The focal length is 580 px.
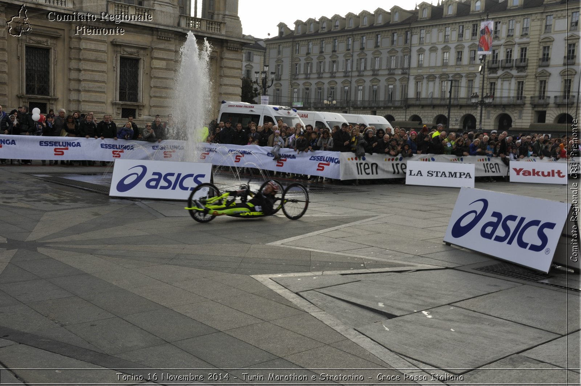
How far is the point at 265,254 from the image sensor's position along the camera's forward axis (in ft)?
27.9

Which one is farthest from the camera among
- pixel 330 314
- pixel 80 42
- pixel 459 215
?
pixel 80 42

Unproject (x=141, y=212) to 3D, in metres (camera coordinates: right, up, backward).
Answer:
(-3.06, -0.40, -11.94)

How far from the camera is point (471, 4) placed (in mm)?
79500

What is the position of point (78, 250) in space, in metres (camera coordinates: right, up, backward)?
(-3.05, -0.83, -8.36)

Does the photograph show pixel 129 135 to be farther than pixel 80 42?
No

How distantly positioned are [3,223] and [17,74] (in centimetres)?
2234

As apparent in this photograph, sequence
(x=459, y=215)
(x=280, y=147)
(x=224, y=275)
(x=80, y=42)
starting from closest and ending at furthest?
(x=224, y=275) → (x=459, y=215) → (x=280, y=147) → (x=80, y=42)

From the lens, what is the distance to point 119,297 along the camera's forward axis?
6230 millimetres

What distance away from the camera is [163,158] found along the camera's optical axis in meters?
20.9

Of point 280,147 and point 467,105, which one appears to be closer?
point 280,147

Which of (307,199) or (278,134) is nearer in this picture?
(307,199)

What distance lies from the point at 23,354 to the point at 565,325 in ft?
16.4

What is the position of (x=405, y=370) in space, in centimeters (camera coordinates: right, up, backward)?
(92, -142, -463)

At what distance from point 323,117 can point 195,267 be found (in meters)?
23.4

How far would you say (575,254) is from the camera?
7.88m

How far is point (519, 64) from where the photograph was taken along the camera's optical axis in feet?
241

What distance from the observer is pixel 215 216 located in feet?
37.7

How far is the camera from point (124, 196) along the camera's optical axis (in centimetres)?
1362

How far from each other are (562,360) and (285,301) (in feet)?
8.97

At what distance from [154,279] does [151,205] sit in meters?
6.10

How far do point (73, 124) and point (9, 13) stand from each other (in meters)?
11.5

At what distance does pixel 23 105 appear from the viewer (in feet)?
96.2
